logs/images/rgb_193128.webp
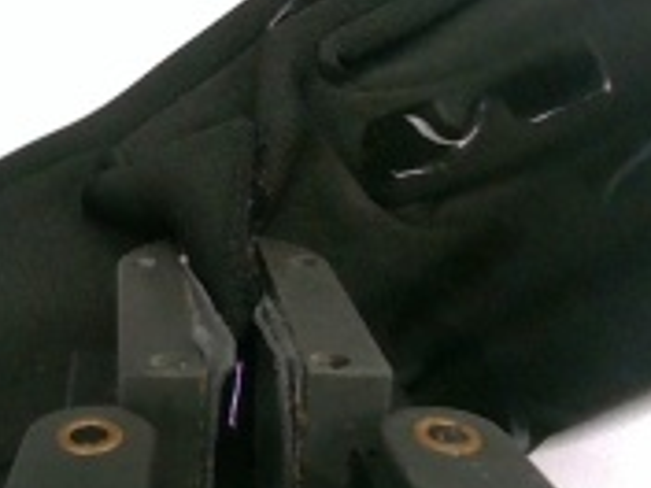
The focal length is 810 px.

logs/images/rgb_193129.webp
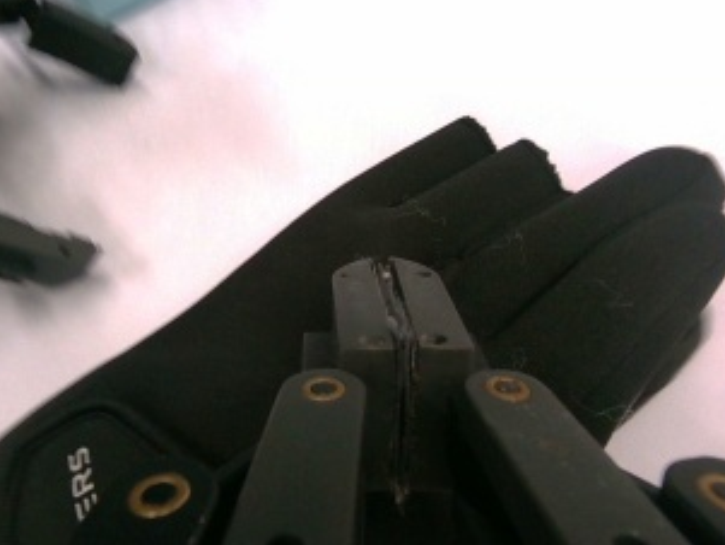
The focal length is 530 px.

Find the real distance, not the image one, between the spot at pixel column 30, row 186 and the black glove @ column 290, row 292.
0.119 metres

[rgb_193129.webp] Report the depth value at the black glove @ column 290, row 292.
0.165 metres

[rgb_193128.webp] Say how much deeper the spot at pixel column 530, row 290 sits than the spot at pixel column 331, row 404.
0.057 metres

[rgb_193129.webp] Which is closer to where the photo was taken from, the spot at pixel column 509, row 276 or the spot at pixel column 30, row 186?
The spot at pixel column 509, row 276

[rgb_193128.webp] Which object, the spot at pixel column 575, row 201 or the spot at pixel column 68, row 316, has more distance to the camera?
The spot at pixel column 575, row 201

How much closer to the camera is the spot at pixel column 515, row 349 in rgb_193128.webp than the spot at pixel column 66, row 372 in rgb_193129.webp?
0.034 metres

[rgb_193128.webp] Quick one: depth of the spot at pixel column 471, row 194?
0.143 metres

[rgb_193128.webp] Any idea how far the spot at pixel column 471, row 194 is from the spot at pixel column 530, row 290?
0.019 metres

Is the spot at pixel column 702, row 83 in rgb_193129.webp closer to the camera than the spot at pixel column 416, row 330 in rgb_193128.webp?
No

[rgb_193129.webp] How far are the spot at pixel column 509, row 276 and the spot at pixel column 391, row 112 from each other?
0.088 metres

